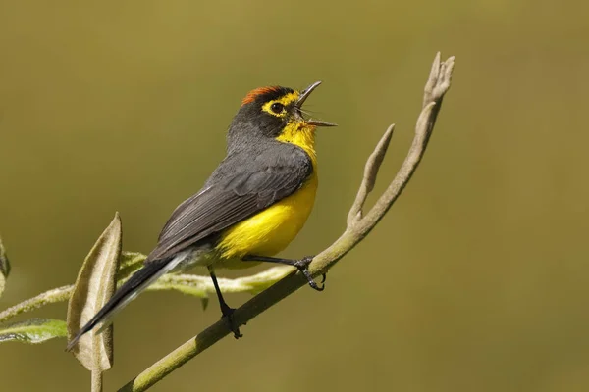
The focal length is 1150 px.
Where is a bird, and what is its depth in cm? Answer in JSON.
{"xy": [239, 201], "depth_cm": 40.1}
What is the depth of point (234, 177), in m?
0.419
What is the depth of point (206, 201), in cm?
39.6
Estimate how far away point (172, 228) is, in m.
0.377
